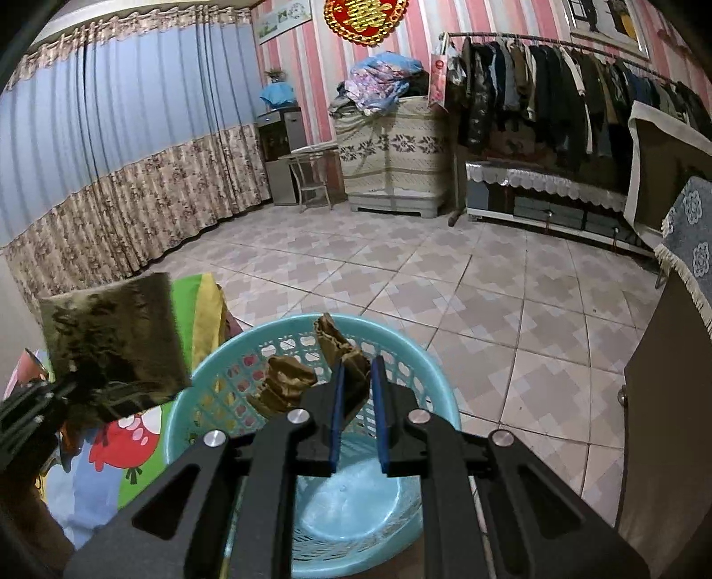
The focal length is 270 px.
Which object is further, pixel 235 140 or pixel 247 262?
pixel 235 140

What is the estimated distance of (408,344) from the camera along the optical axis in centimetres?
23.6

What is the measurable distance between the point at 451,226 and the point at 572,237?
2.932ft

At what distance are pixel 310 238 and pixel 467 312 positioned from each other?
1.191 meters

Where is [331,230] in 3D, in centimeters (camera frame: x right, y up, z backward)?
(-17.9, 43.8, -189.6)

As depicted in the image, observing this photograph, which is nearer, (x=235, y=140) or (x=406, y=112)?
(x=406, y=112)

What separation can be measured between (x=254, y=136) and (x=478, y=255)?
8.316ft

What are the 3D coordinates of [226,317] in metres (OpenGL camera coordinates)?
(-0.251, -0.049, -0.484)

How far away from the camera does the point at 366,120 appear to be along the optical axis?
1.629 m

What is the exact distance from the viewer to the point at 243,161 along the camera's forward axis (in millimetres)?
2466

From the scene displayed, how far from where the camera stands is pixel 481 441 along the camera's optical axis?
2.60 inches

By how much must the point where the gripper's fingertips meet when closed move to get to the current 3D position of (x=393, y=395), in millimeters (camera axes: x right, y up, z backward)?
(11, 1, 41)

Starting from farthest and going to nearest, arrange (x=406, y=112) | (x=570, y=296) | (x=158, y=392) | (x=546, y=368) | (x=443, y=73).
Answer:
(x=406, y=112) > (x=443, y=73) > (x=570, y=296) > (x=546, y=368) > (x=158, y=392)

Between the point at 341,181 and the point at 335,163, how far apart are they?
0.177 metres

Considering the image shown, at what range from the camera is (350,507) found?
28.6cm

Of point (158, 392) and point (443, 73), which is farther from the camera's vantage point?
point (443, 73)

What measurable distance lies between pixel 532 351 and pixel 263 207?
2859 mm

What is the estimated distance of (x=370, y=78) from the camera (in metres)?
1.426

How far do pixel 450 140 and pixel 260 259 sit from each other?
1557 millimetres

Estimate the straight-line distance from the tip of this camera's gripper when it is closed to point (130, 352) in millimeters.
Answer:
148

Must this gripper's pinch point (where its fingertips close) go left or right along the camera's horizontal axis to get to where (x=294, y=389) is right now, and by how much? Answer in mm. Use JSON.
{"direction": "left", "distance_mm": 29}

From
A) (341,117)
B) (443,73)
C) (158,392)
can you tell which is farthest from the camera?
(341,117)

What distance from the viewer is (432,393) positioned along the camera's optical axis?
0.206m

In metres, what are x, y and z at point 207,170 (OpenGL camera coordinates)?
(-1.463, 1.193, -2.204)

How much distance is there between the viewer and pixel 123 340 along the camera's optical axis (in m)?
0.127

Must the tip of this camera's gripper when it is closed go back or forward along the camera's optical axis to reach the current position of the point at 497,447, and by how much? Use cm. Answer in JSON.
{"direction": "back", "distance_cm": 7.2}

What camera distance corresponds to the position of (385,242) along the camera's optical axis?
5.266ft
